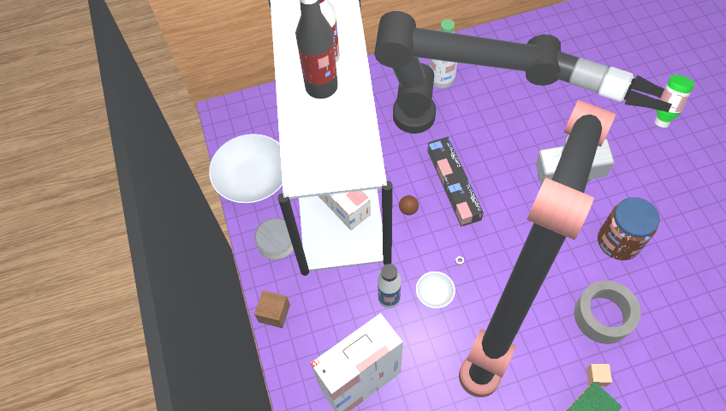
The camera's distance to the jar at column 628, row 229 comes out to 1.26 metres.
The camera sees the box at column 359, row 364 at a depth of 1.07 metres.
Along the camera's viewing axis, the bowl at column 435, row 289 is 1.34 metres out.
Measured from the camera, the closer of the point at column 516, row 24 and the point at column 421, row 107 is the point at column 421, row 107.
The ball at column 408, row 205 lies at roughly 1.39 metres from the camera.
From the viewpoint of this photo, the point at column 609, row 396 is 1.20 metres away.
